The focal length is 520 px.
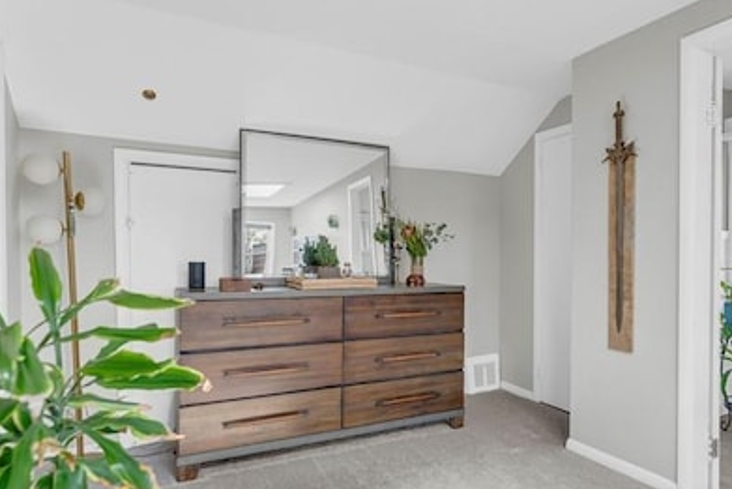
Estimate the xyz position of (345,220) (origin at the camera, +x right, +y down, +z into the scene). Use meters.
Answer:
(-0.13, -0.18, 3.89)

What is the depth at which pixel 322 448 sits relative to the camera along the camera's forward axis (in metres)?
3.30

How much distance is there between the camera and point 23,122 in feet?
10.9

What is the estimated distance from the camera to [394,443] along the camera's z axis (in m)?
3.36

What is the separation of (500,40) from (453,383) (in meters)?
2.26

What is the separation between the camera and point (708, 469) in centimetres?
248

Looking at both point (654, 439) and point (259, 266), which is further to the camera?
point (259, 266)

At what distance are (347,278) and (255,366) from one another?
874mm

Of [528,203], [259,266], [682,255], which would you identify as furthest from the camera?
[528,203]

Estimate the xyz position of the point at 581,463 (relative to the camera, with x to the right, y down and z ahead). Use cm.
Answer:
(127, 128, 292)

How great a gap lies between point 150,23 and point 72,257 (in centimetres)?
136

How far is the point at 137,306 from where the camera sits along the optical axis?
41.6 inches

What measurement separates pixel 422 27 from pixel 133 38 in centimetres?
154

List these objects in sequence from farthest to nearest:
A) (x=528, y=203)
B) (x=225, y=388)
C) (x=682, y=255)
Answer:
(x=528, y=203)
(x=225, y=388)
(x=682, y=255)

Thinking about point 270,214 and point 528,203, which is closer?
point 270,214

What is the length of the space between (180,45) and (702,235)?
9.71 feet

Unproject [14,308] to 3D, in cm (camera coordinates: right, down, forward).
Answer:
(-192, 36, 308)

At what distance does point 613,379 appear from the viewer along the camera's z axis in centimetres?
286

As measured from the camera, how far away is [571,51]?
122 inches

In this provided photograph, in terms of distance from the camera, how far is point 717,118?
8.30 ft

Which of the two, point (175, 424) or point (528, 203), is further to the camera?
point (528, 203)

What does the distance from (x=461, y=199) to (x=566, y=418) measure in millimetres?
2010

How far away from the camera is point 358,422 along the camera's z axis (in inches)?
131
